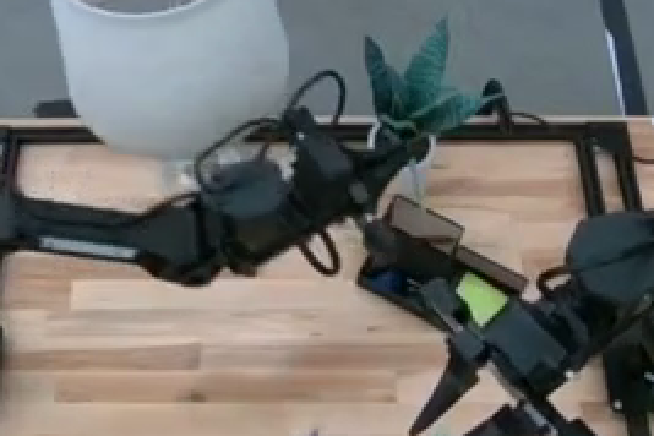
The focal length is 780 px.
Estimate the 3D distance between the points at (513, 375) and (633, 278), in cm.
12.1
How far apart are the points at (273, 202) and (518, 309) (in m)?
0.265
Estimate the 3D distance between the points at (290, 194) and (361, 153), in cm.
9.0
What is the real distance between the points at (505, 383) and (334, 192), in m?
0.256
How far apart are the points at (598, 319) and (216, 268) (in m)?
0.361
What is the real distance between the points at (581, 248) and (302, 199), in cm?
32.9
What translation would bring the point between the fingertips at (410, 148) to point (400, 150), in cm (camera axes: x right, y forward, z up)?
-1.2, -0.9, -0.4
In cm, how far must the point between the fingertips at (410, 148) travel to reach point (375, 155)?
4.1
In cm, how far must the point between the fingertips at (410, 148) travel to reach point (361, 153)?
5.5
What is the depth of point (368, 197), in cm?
78.1
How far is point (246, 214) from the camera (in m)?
0.697
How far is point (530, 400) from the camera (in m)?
0.563
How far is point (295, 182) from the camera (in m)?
0.782
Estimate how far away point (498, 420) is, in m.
0.558
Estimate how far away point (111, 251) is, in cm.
74.7
